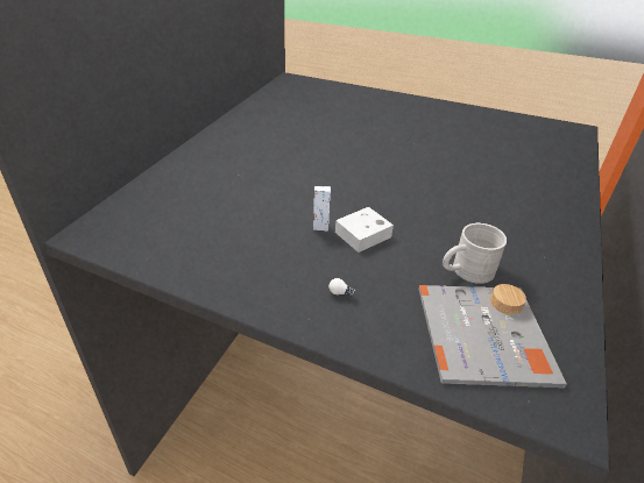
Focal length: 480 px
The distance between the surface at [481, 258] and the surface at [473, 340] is 5.6 inches.
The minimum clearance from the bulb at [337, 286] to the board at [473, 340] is 4.2 inches.
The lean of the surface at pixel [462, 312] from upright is 90°.
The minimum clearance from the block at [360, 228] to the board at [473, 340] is 5.0 inches.
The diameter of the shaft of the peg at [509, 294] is 1.9 inches.
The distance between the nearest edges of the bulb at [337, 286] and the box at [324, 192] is 5.9 inches.
